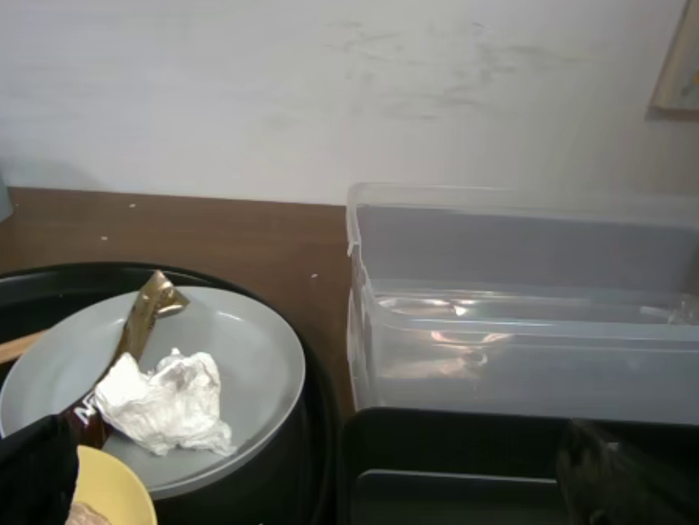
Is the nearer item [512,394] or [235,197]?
[512,394]

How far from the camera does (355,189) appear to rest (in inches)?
14.90

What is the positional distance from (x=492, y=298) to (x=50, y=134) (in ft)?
1.77

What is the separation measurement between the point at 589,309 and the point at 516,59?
0.28 meters

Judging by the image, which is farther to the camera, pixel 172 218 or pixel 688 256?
pixel 172 218

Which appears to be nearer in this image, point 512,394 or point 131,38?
point 512,394

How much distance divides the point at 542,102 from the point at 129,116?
47.6 cm

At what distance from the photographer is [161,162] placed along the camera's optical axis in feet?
1.99

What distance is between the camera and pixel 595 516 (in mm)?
86

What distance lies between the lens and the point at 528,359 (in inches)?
10.67

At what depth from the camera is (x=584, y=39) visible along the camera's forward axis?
54.8cm

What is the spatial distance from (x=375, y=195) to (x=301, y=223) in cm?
21.7

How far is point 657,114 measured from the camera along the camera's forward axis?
589 millimetres

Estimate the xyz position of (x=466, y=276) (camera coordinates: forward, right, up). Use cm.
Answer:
(44.8, 10.1, -1.2)

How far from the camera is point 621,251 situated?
0.45m

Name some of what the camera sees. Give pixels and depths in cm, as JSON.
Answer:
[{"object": "plate", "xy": [242, 346], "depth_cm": 36.7}, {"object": "tub", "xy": [569, 276], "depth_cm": 45.6}, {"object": "tissue", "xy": [167, 401], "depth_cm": 29.9}]

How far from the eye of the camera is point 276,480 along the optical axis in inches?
10.83

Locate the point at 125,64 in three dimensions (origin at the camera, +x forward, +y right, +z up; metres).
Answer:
(0.550, -0.253, 0.223)
